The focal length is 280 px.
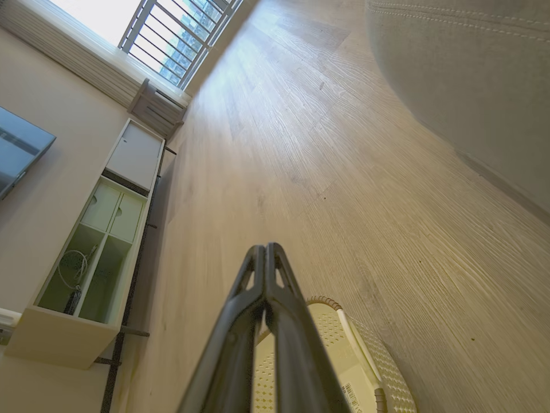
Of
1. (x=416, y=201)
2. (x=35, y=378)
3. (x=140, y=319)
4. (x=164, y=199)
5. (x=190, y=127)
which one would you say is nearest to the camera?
(x=416, y=201)

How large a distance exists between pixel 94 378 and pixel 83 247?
0.658m

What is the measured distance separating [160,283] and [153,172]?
39.51 inches

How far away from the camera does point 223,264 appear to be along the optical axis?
109.3 cm

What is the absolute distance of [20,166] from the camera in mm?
1731

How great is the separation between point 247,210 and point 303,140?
1.157 feet

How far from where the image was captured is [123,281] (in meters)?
1.417

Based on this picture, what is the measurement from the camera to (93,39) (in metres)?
3.245

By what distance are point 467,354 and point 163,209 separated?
6.944 ft

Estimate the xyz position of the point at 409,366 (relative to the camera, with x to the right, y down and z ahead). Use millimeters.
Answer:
(220, 262, 468)

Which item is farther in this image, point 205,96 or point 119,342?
point 205,96

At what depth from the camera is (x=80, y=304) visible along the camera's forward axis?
3.861 feet

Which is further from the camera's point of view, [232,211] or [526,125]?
[232,211]

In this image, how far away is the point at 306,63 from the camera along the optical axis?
1.345 m

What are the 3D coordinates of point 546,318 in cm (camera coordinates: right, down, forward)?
(35.5, 14.6, 37.2)

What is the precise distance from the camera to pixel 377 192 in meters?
0.681

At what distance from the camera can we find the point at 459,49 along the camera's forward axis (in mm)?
257

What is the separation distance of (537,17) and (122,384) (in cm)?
175.8

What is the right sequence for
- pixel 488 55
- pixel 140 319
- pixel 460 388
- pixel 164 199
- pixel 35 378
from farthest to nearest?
pixel 164 199 > pixel 140 319 > pixel 35 378 > pixel 460 388 > pixel 488 55

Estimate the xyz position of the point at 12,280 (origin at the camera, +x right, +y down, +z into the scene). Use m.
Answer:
(-1.342, 0.381, 1.365)

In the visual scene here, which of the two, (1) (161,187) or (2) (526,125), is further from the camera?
(1) (161,187)

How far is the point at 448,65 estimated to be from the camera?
0.279 metres

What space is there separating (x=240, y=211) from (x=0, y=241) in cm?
138.8
